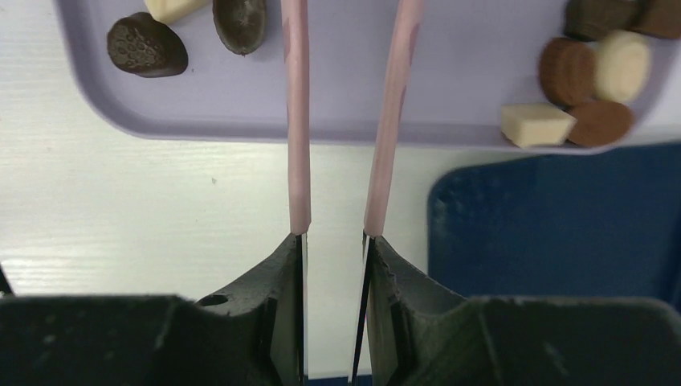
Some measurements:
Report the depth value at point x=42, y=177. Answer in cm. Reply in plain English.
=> The camera is separated from point x=42, y=177 by 20.6cm.
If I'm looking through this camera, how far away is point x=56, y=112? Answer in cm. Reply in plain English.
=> The camera depth at point x=56, y=112 is 19.1cm.
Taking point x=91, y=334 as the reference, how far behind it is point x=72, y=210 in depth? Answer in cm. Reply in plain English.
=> The distance from the camera to point x=72, y=210 minus the distance to point x=91, y=334 comes out to 18.4cm.
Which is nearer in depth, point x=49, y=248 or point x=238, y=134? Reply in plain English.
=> Measured from the camera, the closer of point x=49, y=248 and point x=238, y=134 is point x=238, y=134.
